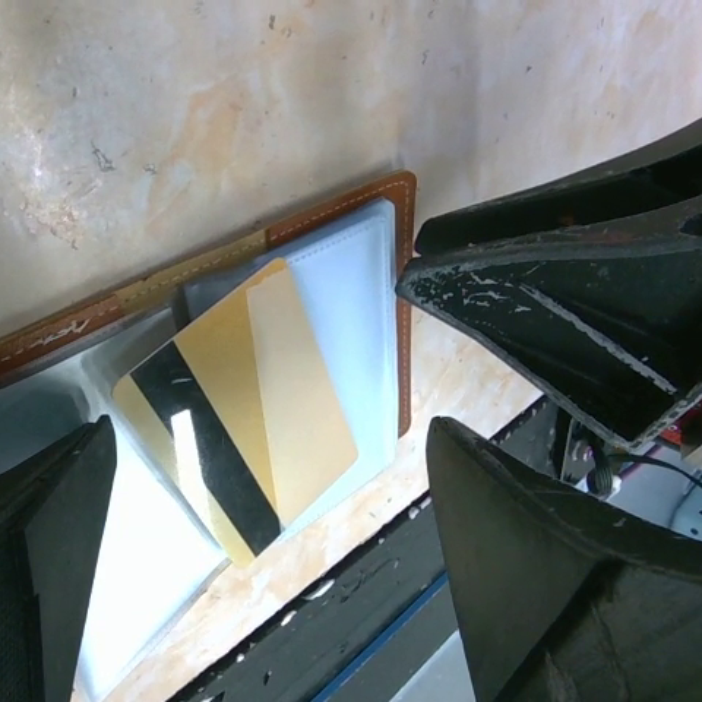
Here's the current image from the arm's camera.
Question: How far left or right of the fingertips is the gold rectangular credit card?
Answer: Left by 0.4 in.

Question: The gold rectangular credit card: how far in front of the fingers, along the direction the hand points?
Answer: 0.6 in.

